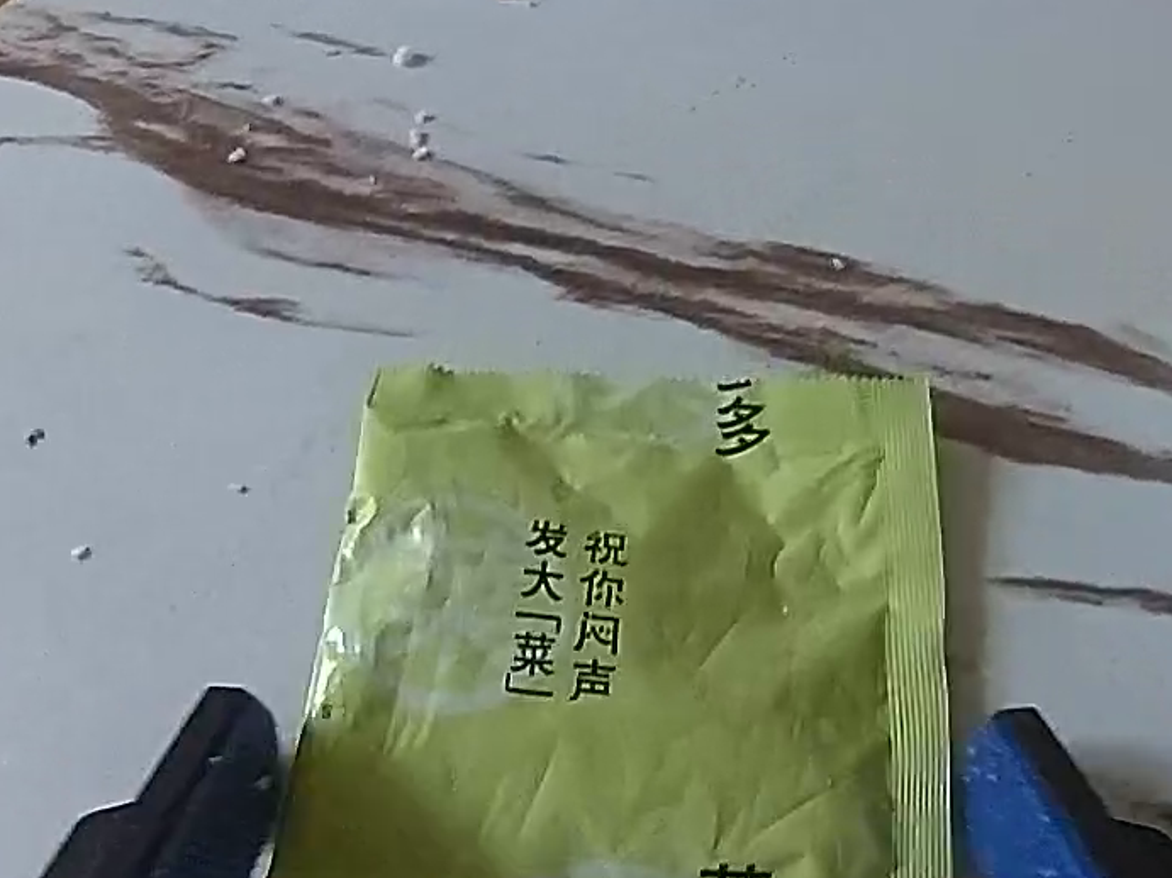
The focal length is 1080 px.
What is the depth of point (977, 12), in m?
0.213
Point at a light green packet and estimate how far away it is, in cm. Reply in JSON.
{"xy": [640, 690], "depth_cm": 12.2}
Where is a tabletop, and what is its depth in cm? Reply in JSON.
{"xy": [784, 131], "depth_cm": 18.7}
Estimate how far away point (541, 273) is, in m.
0.166
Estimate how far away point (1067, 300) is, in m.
0.166
